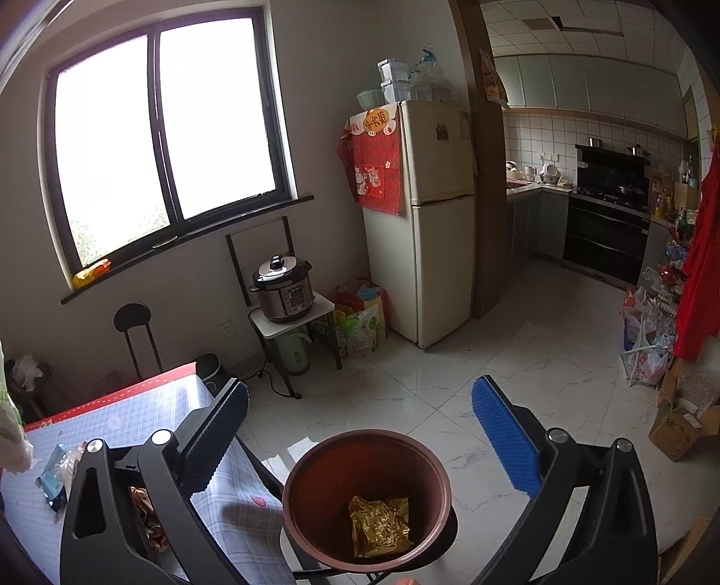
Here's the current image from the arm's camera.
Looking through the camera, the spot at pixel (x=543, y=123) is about 2.15 m away.
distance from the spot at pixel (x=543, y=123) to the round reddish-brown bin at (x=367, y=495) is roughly 3.62 m
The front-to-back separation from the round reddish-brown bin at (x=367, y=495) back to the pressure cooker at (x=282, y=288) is 0.72 m.
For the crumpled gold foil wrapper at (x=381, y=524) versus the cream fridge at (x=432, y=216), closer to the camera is the crumpled gold foil wrapper.
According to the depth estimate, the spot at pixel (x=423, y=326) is 1.54 m from the camera.
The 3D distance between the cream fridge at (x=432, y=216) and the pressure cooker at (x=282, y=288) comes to 0.78 m.
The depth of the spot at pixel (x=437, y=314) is 1.56 m.
